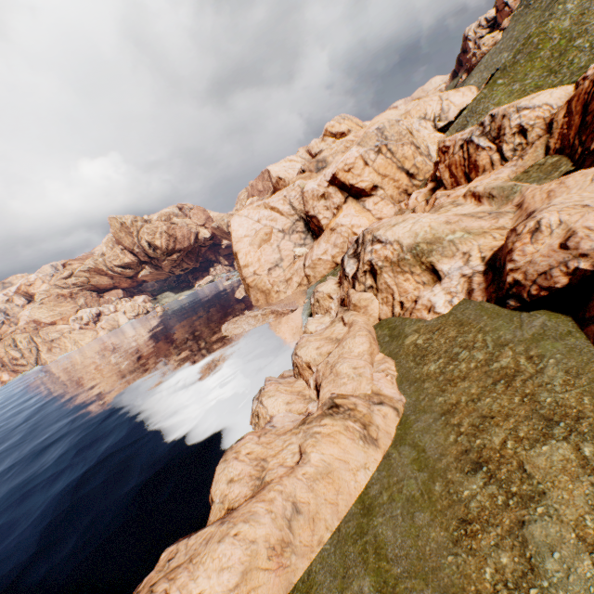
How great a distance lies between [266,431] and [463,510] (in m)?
9.81

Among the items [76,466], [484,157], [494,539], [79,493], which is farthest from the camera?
[484,157]

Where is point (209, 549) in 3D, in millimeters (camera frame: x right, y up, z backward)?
(-2755, -7943, -9328)

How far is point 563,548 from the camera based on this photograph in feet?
25.9

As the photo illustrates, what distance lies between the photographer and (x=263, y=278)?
61406 millimetres

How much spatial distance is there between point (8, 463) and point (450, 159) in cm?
7300

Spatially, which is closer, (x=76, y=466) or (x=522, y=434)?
(x=522, y=434)

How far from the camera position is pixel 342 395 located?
1602 cm

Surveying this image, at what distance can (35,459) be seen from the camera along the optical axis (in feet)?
114

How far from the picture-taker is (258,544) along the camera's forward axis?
357 inches

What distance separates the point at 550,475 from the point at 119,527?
23.6 metres

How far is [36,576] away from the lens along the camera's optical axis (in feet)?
59.4

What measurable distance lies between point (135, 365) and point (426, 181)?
66923 mm

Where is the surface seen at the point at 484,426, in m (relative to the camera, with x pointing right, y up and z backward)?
(7.68, -5.32, -12.20)

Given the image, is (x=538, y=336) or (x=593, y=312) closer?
(x=593, y=312)

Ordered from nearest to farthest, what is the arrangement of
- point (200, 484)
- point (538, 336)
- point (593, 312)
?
point (593, 312) → point (538, 336) → point (200, 484)

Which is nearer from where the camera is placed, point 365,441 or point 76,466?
point 365,441

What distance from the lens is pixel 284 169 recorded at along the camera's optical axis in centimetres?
7950

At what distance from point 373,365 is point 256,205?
5820 cm

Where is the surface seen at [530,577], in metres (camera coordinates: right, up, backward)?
(6.16, -7.40, -7.83)

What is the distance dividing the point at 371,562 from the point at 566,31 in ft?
284

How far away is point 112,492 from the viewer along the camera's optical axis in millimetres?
22875

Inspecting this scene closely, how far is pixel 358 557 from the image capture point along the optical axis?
11.0 meters
